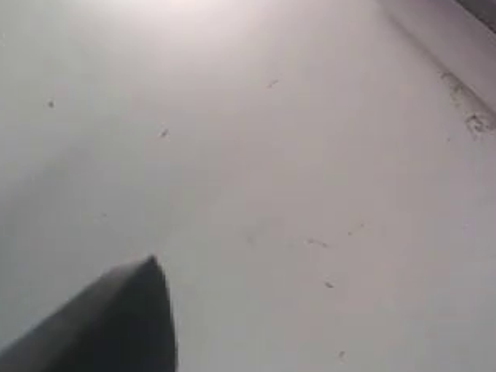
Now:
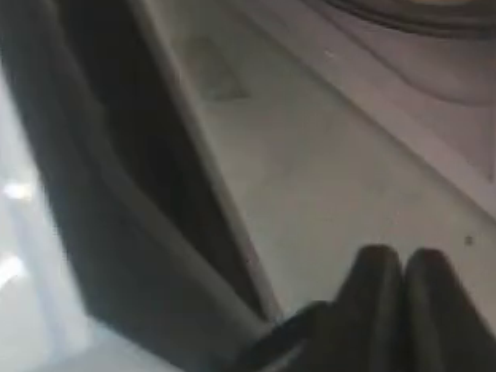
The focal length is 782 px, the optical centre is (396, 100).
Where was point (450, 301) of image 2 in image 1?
on the gripper
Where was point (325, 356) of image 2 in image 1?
on the gripper
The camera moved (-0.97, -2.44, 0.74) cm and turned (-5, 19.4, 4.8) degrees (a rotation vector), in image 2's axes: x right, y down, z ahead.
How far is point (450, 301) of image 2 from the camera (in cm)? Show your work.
Match in image 1: it moves with the camera, so can't triangulate
Depth ≈ 9.7 cm
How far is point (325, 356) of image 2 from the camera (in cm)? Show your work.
Match in image 1: it moves with the camera, so can't triangulate
Depth ≈ 8.3 cm
